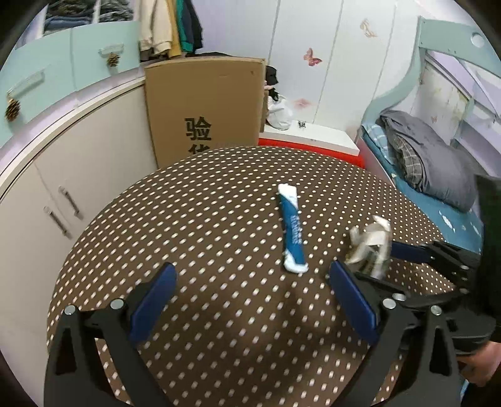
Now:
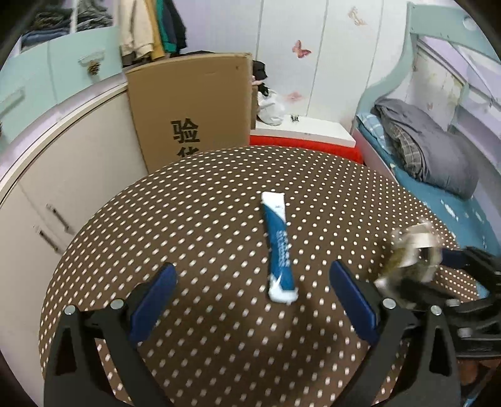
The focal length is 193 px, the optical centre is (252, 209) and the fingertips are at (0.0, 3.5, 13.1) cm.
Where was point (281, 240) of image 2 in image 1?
[295, 223]
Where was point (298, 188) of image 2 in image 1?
[305, 189]
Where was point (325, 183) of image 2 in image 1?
[328, 186]
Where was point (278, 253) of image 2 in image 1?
[292, 233]
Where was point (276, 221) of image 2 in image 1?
[290, 209]
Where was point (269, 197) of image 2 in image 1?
[284, 188]
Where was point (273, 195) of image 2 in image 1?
[287, 187]
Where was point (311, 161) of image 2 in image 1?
[318, 163]
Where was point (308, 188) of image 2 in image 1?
[313, 189]
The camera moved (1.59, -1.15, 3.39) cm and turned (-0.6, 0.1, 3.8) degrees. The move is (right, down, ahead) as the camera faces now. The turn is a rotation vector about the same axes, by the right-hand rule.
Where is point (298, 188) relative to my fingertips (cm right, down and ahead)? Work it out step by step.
In image 1: (305, 189)
Lens distortion: small
With the camera's turn undone = (305, 189) rotated by (0.6, -0.1, -3.8) degrees = (303, 184)
Parallax in x = 303 - 298 = 5 px, too small to triangulate
Depth by eye: about 22.6 cm
Right of the camera: about 5.6 cm
Down from the camera: about -2.4 cm
From the fingertips = (right, down, depth) - fingertips = (5.6, -2.4, 22.6) - (0.0, 3.5, 13.1) = (5.6, -5.9, 9.5) cm
Would the fingertips close on that exact spot? no
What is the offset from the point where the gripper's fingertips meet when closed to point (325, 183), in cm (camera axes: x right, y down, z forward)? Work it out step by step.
In image 1: (328, 186)
Lens distortion: small
With the camera's turn undone = (328, 186) rotated by (0.6, -0.1, -3.8) degrees = (326, 179)
Parallax in y = 179 - 183 = -4 px, too small to triangulate
Depth by eye: about 23.7 cm
Right of the camera: about 9.5 cm
Down from the camera: about -3.4 cm
From the fingertips = (right, down, depth) - fingertips = (9.5, -3.4, 23.7) - (0.0, 3.5, 13.1) = (9.5, -6.9, 10.6) cm
Would the fingertips close on that exact spot? no
